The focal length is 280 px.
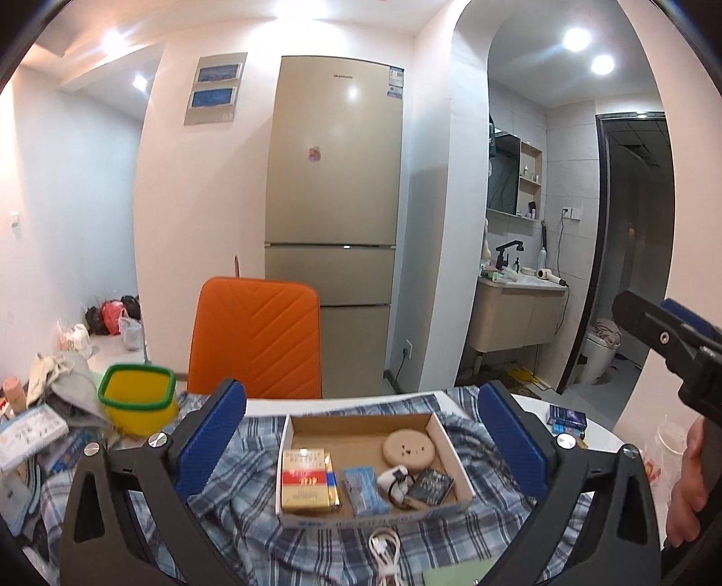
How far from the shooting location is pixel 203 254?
4.495ft

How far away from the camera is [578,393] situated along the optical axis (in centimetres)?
161.9

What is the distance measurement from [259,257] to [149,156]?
969mm

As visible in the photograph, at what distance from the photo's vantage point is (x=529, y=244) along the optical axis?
1806 mm

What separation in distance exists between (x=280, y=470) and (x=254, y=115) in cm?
161.0

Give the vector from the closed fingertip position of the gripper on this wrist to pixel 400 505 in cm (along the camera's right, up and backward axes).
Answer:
(5.2, -22.5, -14.8)

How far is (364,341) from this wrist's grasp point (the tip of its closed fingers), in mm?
1057

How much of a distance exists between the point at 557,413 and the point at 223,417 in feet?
1.97

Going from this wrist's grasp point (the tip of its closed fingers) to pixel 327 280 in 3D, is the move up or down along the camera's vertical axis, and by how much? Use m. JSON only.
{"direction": "up", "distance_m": 0.113}

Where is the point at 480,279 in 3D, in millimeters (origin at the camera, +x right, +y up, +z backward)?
(639, 112, -1371)

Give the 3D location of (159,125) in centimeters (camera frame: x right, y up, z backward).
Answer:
(-117.5, 103.3, -105.6)

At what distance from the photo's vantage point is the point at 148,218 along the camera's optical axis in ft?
3.99

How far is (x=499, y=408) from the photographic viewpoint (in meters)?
0.09

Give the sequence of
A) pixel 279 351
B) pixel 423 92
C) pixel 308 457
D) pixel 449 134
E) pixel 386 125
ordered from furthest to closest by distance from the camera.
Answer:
pixel 423 92 → pixel 449 134 → pixel 386 125 → pixel 279 351 → pixel 308 457

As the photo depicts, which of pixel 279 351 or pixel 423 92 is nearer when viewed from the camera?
pixel 279 351

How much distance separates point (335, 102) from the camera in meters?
0.86

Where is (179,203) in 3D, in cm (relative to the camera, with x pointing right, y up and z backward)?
(-101.0, 54.3, -124.8)

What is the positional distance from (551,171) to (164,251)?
2.77m

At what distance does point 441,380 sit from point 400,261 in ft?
2.43

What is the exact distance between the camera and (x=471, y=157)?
1.11 meters

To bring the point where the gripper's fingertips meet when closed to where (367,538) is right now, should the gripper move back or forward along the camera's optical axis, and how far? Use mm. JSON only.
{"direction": "forward", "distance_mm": 104}

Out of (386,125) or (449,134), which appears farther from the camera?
(449,134)

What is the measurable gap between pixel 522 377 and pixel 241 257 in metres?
2.19

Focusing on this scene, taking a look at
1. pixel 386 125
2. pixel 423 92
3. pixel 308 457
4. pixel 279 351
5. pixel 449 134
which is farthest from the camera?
pixel 423 92

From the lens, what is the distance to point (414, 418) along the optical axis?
42.0cm

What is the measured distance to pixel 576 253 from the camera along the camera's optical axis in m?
1.51

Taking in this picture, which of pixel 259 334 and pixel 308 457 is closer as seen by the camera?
pixel 308 457
